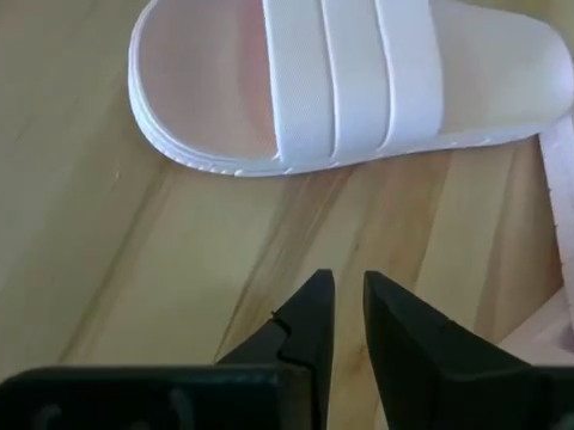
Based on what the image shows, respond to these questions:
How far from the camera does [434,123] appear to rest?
0.526ft

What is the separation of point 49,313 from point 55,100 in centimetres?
9.2

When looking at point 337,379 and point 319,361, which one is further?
point 337,379

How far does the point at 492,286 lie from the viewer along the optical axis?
0.23 m

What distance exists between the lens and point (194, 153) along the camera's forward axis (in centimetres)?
16.2

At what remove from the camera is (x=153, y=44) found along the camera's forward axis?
0.528ft

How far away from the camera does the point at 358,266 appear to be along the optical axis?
0.672 ft

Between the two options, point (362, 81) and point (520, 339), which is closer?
point (362, 81)

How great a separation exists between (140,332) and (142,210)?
2.10 inches

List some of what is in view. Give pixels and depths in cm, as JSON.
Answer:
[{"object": "pink slide", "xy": [347, 78], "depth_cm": 15.7}]

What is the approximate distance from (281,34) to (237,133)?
44 millimetres

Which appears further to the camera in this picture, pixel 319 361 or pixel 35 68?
pixel 35 68

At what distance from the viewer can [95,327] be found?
0.16 meters

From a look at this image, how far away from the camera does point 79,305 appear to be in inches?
6.44

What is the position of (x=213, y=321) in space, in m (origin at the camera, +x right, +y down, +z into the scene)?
(-0.033, 0.049, 0.178)

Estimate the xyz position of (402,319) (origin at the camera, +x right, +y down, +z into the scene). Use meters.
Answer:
(0.022, 0.020, 0.073)

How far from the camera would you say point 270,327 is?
71 mm
